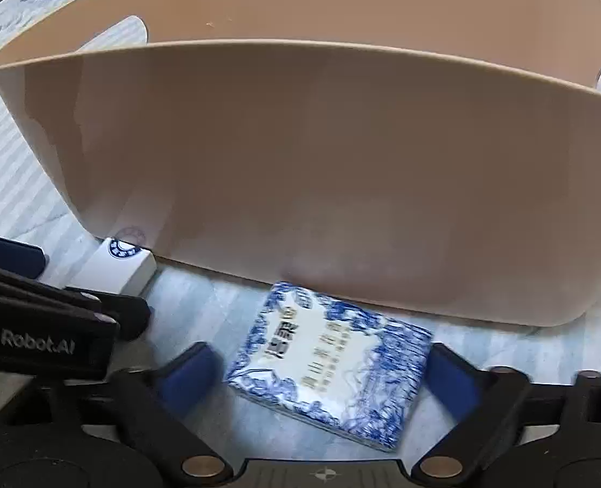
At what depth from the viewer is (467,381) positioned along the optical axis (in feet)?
0.332

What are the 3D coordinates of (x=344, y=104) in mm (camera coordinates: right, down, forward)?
(10, -32, 89)

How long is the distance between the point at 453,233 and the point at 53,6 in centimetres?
79.6

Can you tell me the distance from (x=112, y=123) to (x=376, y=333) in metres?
0.115

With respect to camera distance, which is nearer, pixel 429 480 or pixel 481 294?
pixel 429 480

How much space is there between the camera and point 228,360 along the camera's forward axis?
0.523 feet

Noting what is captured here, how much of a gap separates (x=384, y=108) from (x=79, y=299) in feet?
0.367

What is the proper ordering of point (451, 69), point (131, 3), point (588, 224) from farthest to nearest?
point (131, 3) > point (588, 224) > point (451, 69)

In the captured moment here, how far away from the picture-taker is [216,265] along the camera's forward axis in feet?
0.563

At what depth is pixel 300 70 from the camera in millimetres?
84

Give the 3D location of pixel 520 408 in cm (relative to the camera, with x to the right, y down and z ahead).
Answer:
(4.7, 3.6, 7.3)

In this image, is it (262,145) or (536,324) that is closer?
(262,145)

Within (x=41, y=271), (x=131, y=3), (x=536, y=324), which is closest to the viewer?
(x=536, y=324)

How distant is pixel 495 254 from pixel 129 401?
111 millimetres

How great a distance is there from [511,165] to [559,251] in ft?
0.137

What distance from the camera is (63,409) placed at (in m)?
0.071

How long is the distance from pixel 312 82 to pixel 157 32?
22.5 centimetres

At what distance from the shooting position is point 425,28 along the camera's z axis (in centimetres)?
23.9

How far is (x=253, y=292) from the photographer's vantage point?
0.179m

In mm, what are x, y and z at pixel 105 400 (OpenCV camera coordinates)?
(-44, 34, 78)

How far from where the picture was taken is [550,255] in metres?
0.111

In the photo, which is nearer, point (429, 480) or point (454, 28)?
point (429, 480)

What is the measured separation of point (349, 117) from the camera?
92 millimetres
